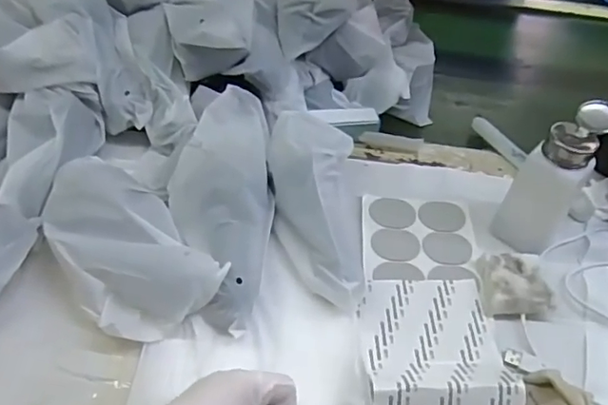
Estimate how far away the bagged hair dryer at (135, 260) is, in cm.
44.6
